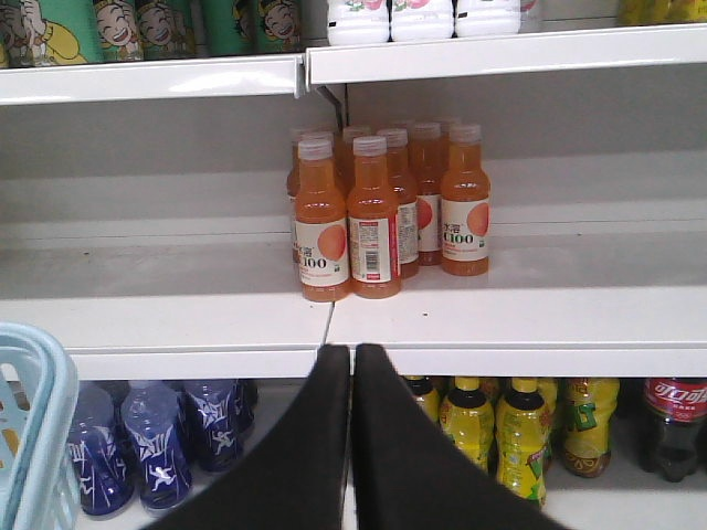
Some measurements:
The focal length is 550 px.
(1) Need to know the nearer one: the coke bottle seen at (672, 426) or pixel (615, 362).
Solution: pixel (615, 362)
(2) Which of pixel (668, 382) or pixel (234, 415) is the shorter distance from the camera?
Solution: pixel (668, 382)
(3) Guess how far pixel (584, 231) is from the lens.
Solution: roughly 85.5 centimetres
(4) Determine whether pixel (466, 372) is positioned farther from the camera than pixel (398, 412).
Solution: yes
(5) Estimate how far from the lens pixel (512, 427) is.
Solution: roughly 67.2 centimetres
